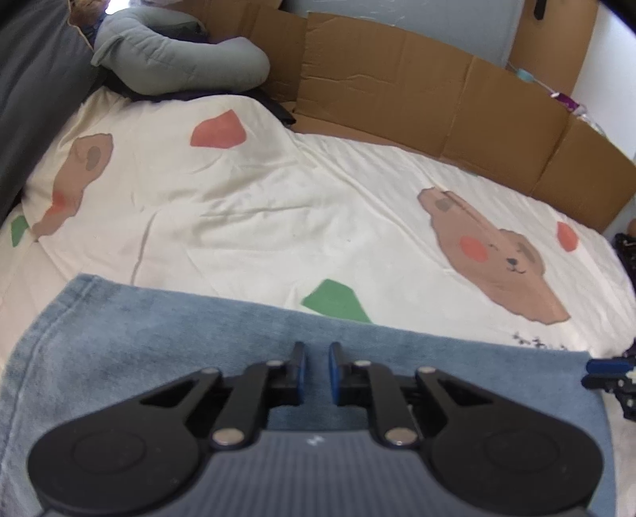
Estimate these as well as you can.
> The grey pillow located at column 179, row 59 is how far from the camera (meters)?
0.273
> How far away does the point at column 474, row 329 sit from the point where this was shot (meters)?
0.233
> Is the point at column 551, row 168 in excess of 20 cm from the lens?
Yes.
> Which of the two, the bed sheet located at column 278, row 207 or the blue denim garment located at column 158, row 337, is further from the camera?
bed sheet
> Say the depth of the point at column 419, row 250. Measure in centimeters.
28.3
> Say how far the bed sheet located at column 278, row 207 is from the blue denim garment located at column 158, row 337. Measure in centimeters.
18.6
